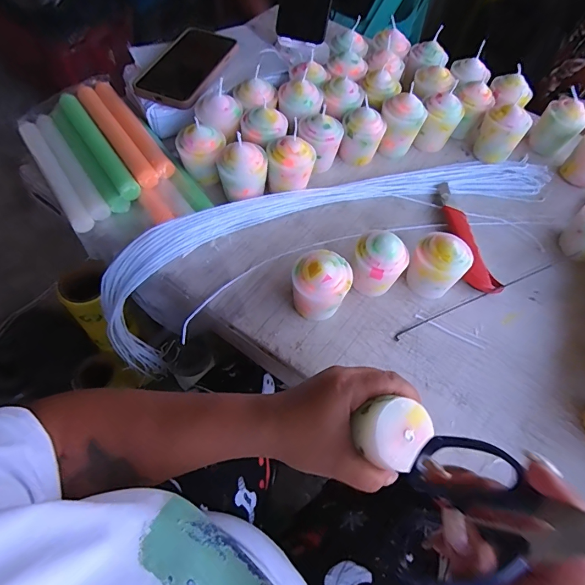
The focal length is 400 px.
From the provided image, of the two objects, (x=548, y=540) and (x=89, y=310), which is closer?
(x=548, y=540)

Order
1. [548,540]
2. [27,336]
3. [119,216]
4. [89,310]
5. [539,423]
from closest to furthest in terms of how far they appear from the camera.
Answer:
[548,540]
[539,423]
[119,216]
[89,310]
[27,336]

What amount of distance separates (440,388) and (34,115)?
0.60 m

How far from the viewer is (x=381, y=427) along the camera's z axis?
10.70 inches

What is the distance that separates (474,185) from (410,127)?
4.74 inches

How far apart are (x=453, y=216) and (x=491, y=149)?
5.61 inches

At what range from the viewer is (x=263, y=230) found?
0.48 metres

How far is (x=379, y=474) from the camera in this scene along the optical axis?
0.939 feet

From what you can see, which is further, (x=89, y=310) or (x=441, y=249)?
(x=89, y=310)

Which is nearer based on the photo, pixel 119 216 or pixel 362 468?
pixel 362 468

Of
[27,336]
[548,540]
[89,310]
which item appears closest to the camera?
[548,540]

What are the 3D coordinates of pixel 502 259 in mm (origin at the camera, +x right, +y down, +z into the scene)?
(256, -41, 487)

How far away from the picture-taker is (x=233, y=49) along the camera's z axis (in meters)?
0.56

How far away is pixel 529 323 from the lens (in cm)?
44.0

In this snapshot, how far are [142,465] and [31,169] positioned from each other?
0.41 metres

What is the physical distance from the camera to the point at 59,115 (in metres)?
0.51

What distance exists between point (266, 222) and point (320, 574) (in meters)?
0.39

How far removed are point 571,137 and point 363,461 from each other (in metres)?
0.56

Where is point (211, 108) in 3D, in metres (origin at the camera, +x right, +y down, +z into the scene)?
(-0.098, -0.224, 0.483)

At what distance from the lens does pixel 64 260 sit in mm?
1266

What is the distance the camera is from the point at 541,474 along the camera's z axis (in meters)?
0.18

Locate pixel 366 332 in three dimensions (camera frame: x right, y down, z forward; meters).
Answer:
(0.078, 0.042, 0.419)

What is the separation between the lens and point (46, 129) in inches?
20.27
